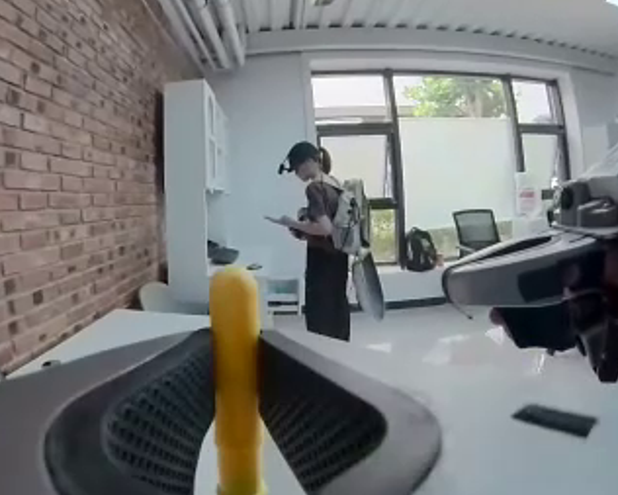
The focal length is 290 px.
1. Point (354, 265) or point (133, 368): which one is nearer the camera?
Point (133, 368)
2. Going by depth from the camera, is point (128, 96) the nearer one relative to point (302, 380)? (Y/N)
N
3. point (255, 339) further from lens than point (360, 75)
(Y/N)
N
